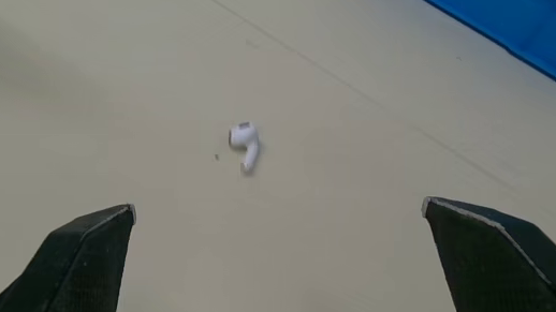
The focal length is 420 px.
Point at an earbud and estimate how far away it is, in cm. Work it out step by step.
Pixel: (242, 134)
Edges: (237, 125), (255, 163)
Size in the image = sqrt((255 - 237)**2 + (163 - 125)**2) = 42 px
True size ~ 2.5 cm
Depth = focal length * true size / size in the image = 420 * 2.5 / 42 = 25.0 cm
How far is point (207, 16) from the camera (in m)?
0.336
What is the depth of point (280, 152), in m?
0.260
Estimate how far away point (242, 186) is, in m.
0.236
